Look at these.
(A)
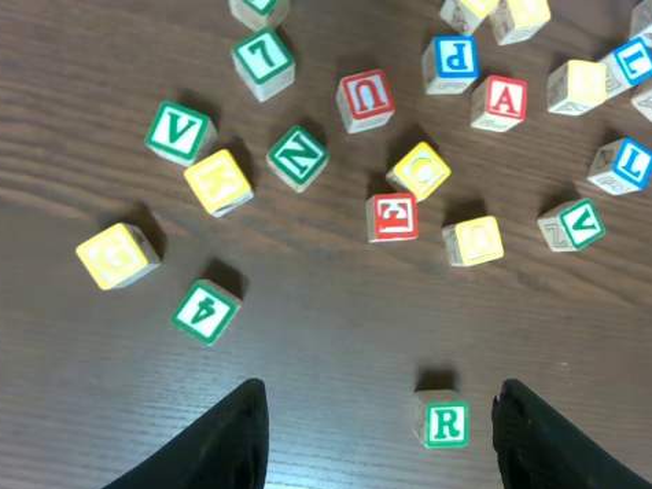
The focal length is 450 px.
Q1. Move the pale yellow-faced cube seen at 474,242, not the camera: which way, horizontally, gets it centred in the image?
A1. left

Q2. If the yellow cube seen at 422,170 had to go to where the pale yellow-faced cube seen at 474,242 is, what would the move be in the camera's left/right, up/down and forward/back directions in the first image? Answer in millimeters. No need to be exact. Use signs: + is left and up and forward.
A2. -36, -48, +6

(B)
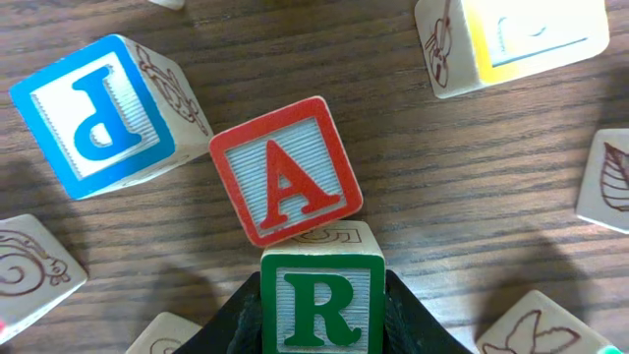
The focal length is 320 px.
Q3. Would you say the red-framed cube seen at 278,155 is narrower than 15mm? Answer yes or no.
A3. No

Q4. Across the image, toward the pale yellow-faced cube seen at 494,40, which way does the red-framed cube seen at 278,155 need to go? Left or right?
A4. right

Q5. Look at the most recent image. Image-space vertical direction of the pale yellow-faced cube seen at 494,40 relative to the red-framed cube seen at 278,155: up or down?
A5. up

